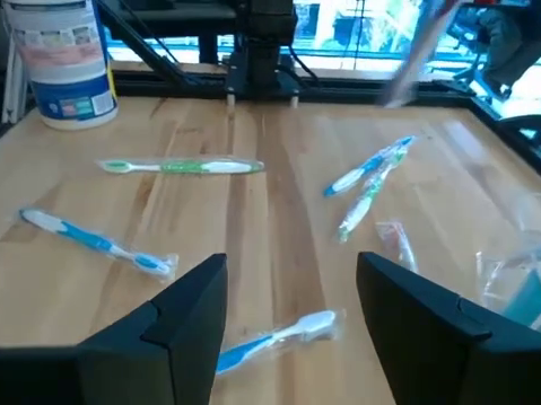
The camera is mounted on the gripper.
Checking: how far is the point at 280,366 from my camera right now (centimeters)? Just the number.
25.8

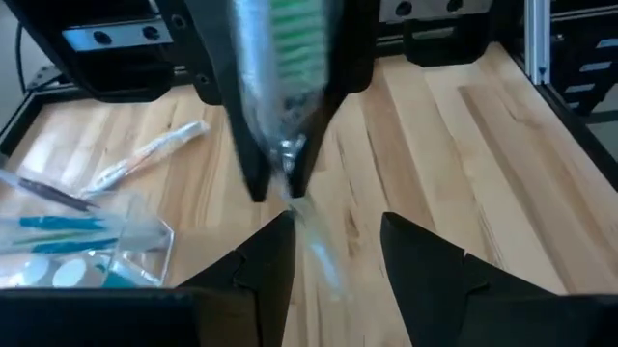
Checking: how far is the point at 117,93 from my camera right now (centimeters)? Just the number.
14.0

